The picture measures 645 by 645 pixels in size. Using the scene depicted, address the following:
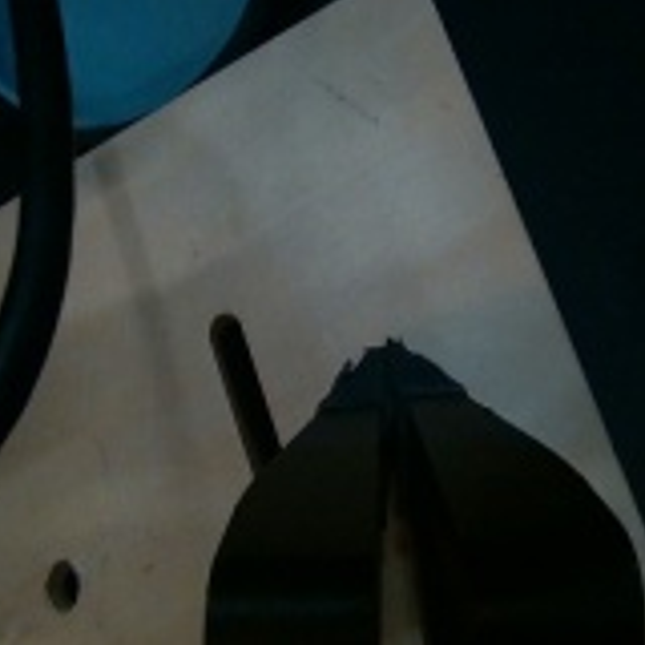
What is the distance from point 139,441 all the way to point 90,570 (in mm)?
24

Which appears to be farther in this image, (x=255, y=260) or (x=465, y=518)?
(x=255, y=260)

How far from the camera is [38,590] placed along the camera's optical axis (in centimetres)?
14.6

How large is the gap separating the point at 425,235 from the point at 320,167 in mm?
28

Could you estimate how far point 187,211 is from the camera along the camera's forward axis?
15.4 cm

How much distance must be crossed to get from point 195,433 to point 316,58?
0.241 ft

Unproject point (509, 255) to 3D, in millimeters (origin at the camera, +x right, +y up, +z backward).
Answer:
(44, 12, -145)

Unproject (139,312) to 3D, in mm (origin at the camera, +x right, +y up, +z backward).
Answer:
(-43, 2, -152)

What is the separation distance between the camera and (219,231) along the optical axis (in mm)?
152

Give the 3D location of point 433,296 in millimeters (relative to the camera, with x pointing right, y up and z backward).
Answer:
(26, 5, -146)

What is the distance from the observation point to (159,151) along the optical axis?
0.156m

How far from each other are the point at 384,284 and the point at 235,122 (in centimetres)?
4.7

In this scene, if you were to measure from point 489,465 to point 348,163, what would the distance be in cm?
7.7

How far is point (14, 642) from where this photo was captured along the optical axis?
0.477 ft

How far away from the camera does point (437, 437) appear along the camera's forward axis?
0.101m

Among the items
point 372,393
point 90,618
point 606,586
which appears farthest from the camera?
point 90,618

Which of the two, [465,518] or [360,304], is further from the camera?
[360,304]

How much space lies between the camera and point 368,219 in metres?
0.149

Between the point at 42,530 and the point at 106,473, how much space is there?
1.7cm

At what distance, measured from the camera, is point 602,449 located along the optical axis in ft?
0.454

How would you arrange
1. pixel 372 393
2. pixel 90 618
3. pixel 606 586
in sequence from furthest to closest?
1. pixel 90 618
2. pixel 372 393
3. pixel 606 586

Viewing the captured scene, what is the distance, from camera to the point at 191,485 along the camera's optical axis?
14.6 cm
